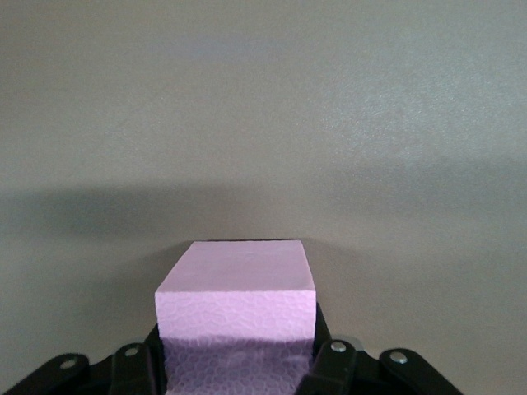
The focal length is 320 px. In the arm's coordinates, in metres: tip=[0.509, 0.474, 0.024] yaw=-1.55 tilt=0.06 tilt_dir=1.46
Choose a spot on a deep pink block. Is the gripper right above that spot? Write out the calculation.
Deep pink block: pixel (236, 300)
Where the gripper would land: (244, 314)
Error right in the picture ≈ 0.003 m
Error up in the picture ≈ 0.027 m
Picture right, in the arm's axes = (cos(yaw), sin(yaw)) = (cos(-1.55), sin(-1.55)) = (0.021, -1.000)
Picture up, in the arm's axes = (-sin(yaw), cos(yaw)) = (1.000, 0.021)
Move = error right × picture right + error up × picture up = 0.003 × (0.021, -1.000) + 0.027 × (1.000, 0.021) = (0.027, -0.002) m
Target = tip + move = (0.509, 0.474) + (0.027, -0.002) = (0.536, 0.472) m
Distance to move = √(0.027² + (-0.002)²) = 0.027 m
Lined up (within 0.02 m)? 0.027 ≥ 0.02, so no
